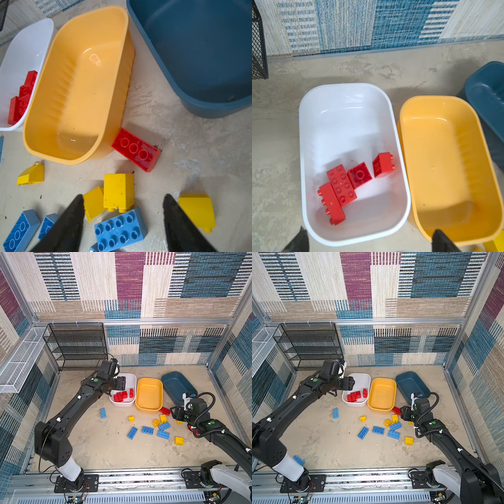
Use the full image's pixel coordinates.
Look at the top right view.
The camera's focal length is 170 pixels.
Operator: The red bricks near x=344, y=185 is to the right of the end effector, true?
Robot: No.
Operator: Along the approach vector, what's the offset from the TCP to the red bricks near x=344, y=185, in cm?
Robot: About 17.1 cm.
